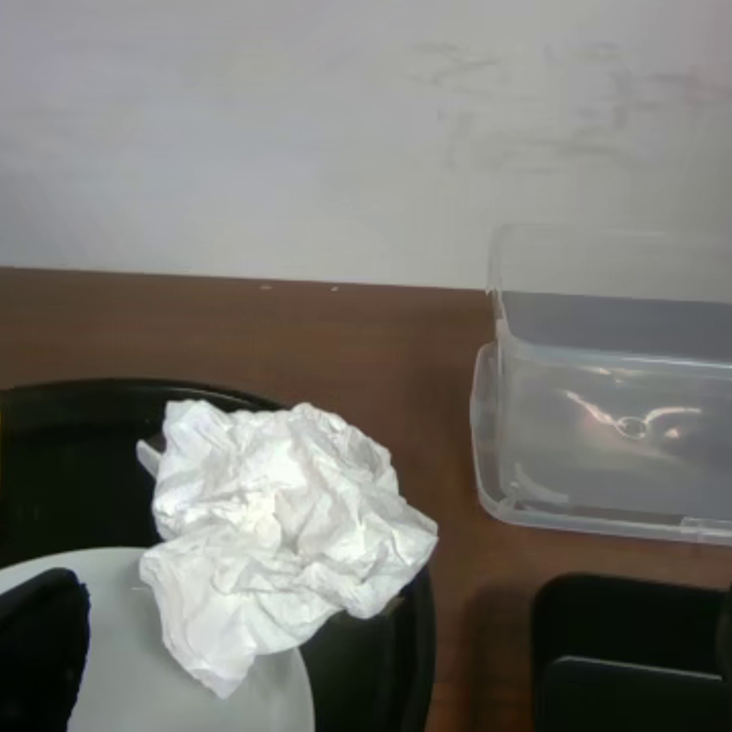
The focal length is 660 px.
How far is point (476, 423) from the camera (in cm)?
42.6
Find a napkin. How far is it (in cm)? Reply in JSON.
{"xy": [273, 533], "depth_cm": 27.8}
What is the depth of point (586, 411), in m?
0.316
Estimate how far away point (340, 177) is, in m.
0.582
